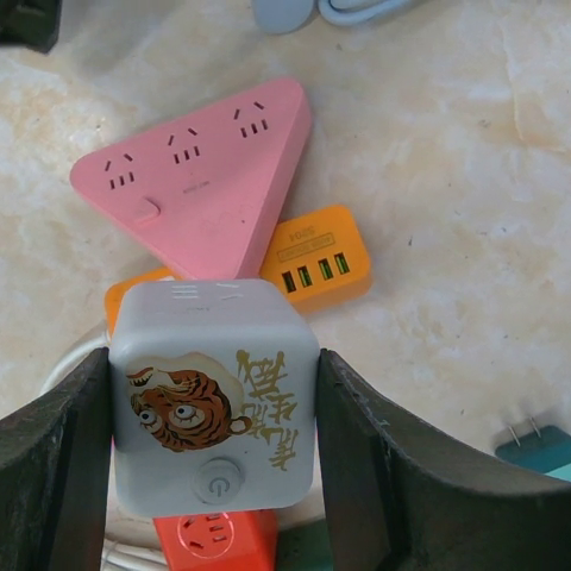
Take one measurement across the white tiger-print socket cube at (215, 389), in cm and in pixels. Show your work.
Physical span ≈ 6.9 cm
Edges: (212, 281), (219, 511)
Apparent span = √((219 − 212)² + (511 − 281)²) = 230 px
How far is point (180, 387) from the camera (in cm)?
13.2
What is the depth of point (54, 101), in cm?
34.8
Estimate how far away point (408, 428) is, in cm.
9.1
